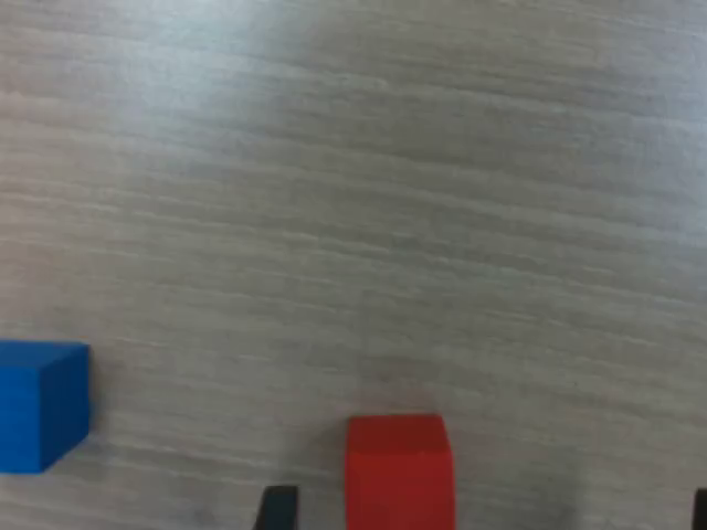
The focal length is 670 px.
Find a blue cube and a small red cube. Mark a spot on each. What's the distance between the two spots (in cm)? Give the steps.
Blue cube: at (45, 389), depth ≈ 15.8 cm
Small red cube: at (399, 455), depth ≈ 15.3 cm
Gap in the image plane ≈ 8.3 cm
Depth gap = 15.8 - 15.3 = 0.5 cm
Distance = √(gap in the image plane² + depth gap²) = √(8.3² + 0.5²) = 8.3 cm
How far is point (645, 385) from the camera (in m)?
0.176
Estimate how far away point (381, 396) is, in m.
0.179
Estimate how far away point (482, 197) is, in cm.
17.2
